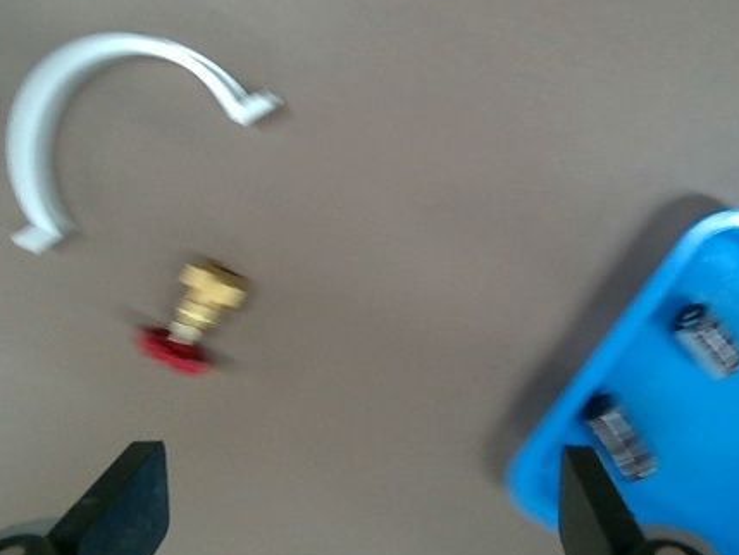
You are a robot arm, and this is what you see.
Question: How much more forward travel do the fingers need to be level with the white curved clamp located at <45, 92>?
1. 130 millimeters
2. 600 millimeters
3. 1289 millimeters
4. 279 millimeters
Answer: 4. 279 millimeters

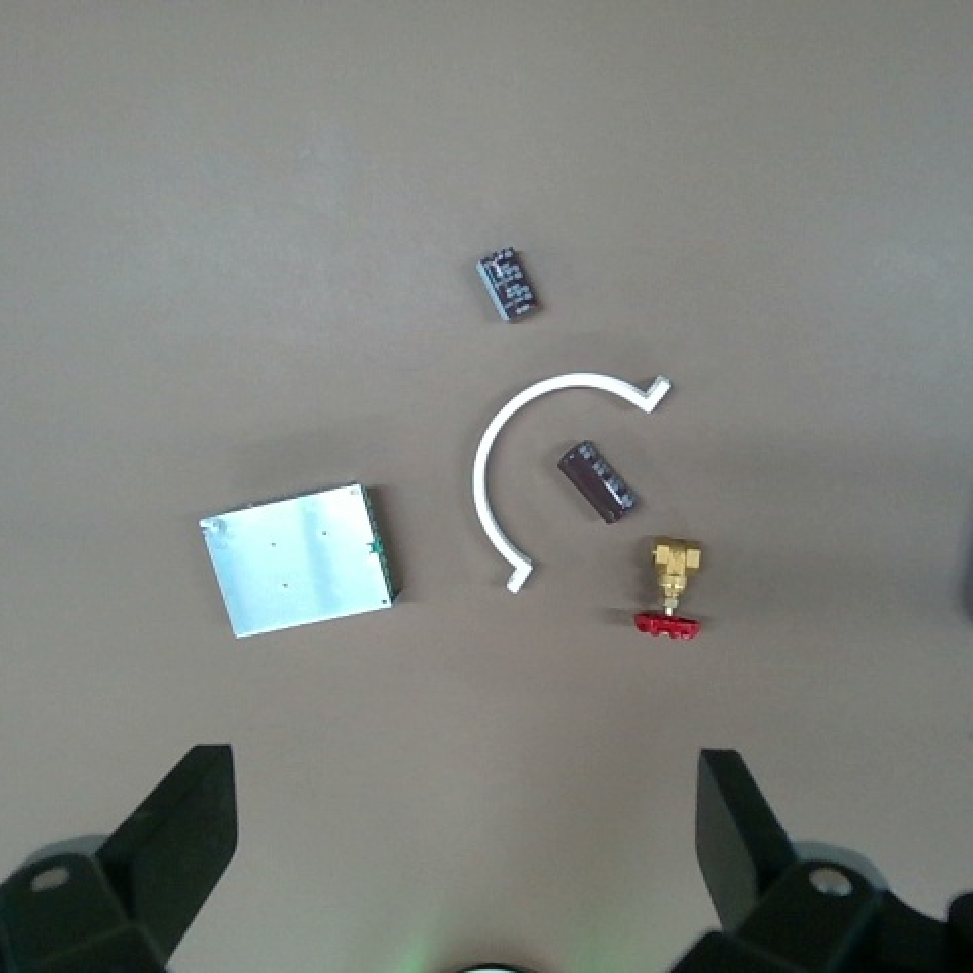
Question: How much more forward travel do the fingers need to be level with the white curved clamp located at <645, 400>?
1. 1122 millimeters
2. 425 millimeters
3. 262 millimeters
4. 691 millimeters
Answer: 2. 425 millimeters

